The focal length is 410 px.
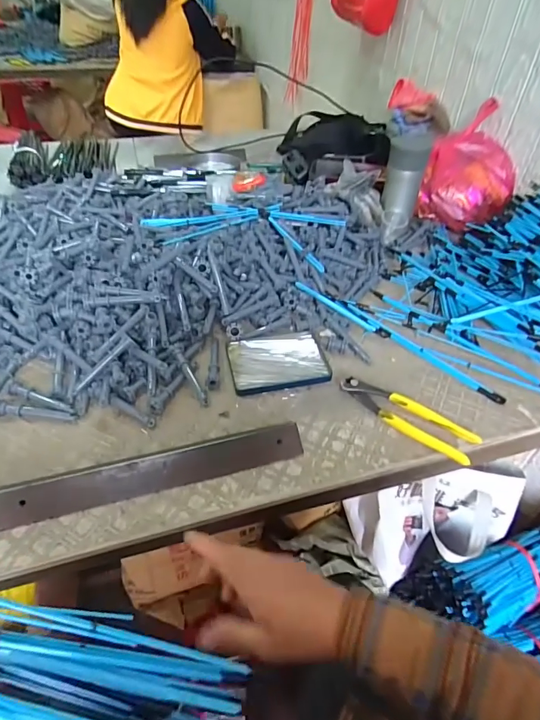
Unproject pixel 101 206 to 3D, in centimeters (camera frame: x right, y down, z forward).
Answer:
(-33.3, -30.3, 81.6)

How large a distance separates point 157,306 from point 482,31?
0.828 meters

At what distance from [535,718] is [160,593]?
88.1 centimetres

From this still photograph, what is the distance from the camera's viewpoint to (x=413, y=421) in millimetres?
490

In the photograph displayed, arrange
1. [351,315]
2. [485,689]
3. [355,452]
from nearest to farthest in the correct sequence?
[485,689]
[355,452]
[351,315]

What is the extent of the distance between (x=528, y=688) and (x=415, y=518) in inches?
21.64

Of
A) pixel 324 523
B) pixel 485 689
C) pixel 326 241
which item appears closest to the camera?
pixel 485 689

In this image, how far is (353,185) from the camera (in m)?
0.804

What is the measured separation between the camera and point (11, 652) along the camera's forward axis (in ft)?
0.745

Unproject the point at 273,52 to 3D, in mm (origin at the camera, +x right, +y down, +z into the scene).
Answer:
(19, -1499, 2018)

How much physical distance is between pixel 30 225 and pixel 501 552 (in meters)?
1.014

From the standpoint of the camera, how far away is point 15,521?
0.392 metres

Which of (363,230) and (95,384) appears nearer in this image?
(95,384)

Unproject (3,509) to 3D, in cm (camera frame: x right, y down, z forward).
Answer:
(-25.1, 14.1, 39.0)

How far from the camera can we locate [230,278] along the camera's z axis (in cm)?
61.5

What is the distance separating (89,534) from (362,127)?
1103 millimetres

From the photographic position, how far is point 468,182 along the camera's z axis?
79.3 cm

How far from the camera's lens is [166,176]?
0.953 m

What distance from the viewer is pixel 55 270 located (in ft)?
1.972

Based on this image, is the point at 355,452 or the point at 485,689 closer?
the point at 485,689

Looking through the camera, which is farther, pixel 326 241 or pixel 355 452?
pixel 326 241

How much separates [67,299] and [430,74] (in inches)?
37.72

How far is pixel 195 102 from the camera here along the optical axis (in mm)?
1849
